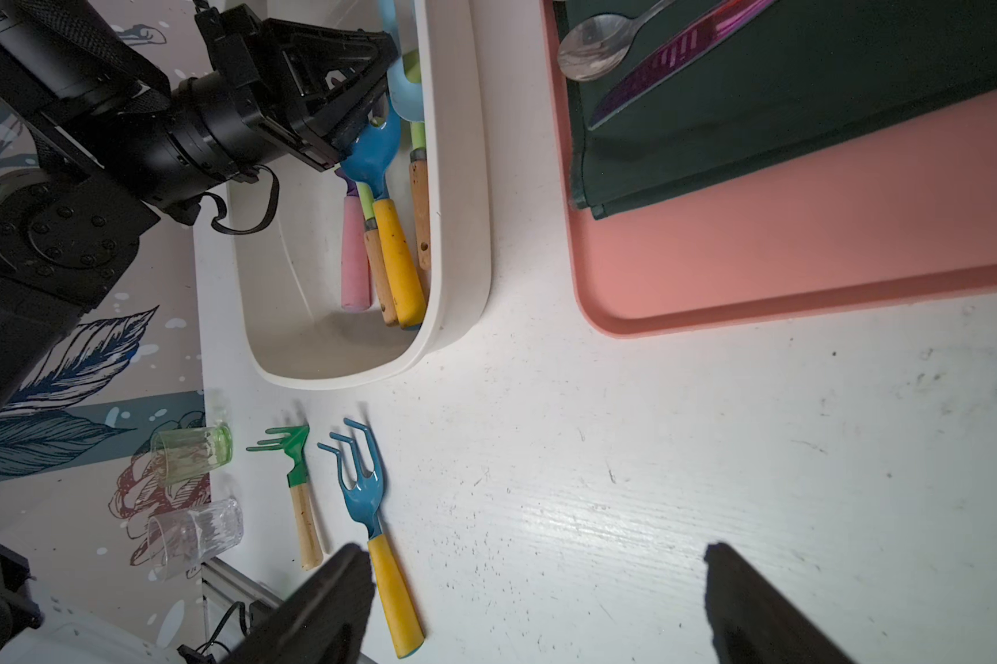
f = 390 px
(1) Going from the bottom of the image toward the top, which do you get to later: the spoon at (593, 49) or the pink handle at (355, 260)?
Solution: The spoon.
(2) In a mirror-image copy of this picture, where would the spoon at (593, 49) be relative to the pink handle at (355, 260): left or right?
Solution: Left.
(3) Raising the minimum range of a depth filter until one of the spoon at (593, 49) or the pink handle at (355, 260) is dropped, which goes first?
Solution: The spoon.
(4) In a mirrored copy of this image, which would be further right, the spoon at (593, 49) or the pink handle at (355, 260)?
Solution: The pink handle.
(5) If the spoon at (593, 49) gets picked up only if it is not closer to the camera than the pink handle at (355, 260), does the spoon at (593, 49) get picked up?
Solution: No.
